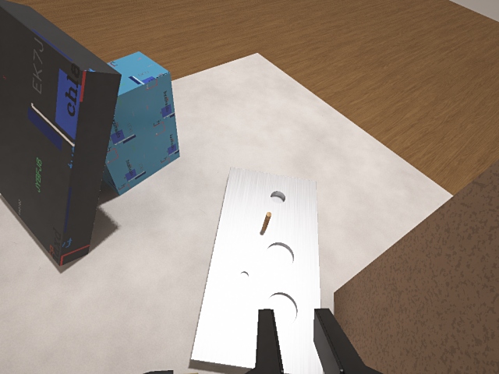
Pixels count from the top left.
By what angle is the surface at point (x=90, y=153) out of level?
90 degrees
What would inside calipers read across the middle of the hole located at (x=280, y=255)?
1.0 in
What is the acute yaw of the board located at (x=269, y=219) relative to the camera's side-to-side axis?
83 degrees
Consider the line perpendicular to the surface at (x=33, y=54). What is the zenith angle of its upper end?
63 degrees
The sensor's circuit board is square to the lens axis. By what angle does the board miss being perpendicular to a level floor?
53 degrees
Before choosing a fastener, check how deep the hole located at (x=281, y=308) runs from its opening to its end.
0.2 in
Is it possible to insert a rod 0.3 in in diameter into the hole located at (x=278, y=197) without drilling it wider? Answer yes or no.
yes
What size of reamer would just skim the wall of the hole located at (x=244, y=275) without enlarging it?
0.3 in
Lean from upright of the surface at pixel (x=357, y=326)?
0 degrees
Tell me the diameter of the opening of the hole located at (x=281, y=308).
1.0 in
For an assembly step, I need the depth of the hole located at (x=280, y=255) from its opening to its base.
0.2 in
